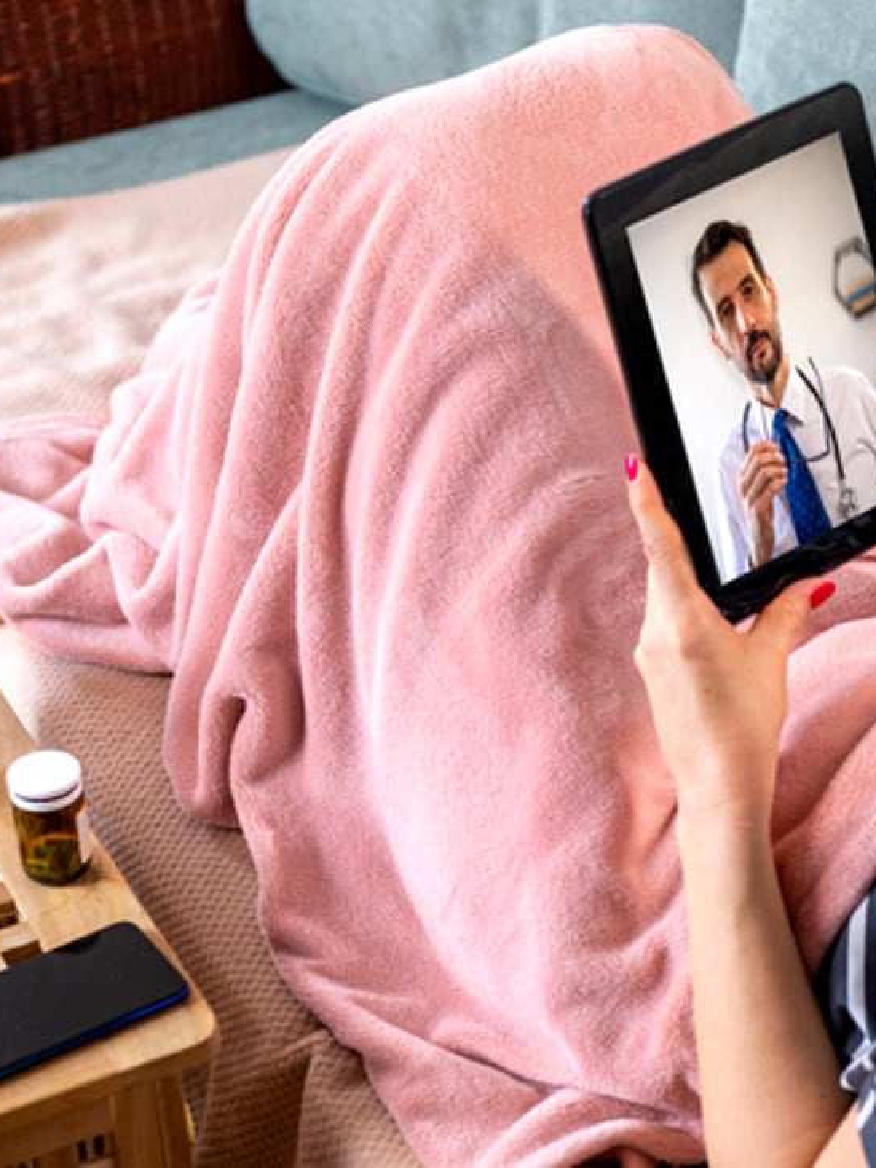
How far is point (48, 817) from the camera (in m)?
1.162
